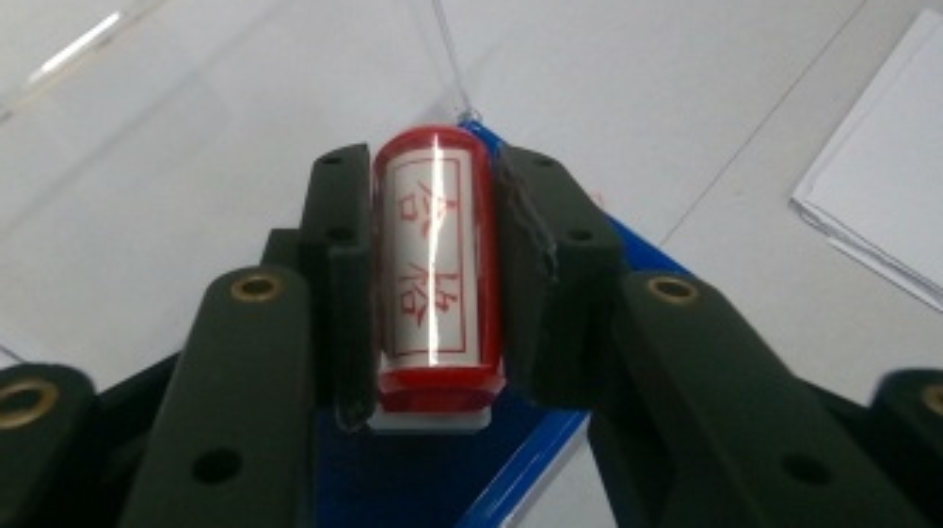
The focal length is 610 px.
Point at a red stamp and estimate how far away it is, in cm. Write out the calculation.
Pixel: (433, 280)
Edges: (435, 431), (442, 126)
Span in the image = sqrt((442 - 435)**2 + (431 - 126)**2) = 305 px
Real span ~ 5.4 cm
Depth = focal length * real span / span in the image = 610 * 5.4 / 305 = 10.8 cm
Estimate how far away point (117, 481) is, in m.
0.07
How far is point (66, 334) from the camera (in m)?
0.19
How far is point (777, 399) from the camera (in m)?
0.06
